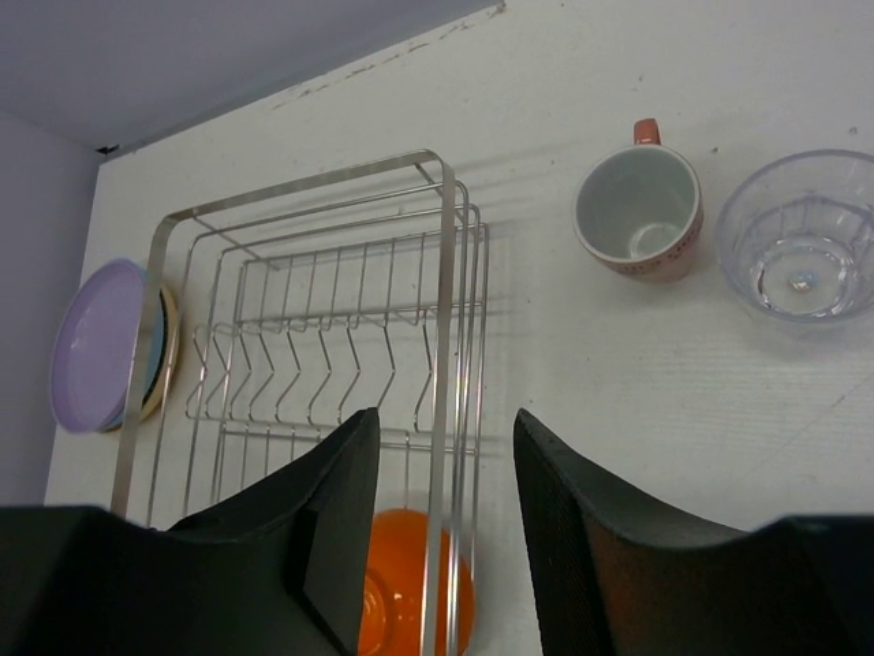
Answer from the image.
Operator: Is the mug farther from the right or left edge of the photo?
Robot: Left.
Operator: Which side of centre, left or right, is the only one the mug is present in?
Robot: Right.
